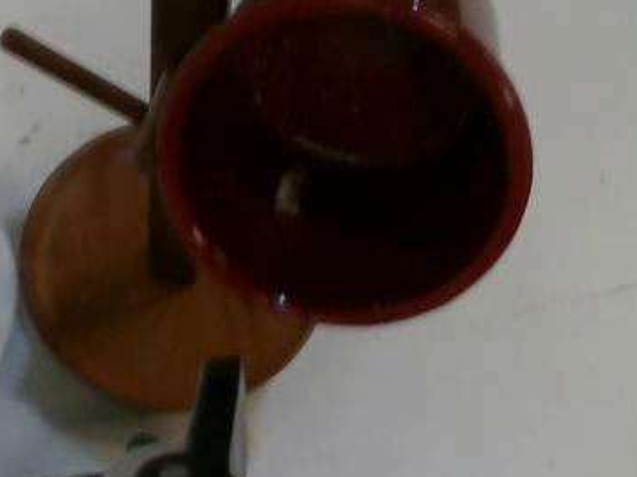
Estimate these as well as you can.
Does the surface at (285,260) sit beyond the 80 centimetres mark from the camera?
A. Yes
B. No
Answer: B
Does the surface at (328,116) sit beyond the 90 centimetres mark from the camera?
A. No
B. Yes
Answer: A
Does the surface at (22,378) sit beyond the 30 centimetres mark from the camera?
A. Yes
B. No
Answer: A
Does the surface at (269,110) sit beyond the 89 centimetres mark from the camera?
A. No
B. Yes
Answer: A
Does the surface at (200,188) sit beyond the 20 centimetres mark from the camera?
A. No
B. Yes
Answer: B
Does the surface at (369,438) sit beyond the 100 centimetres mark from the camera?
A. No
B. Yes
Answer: A
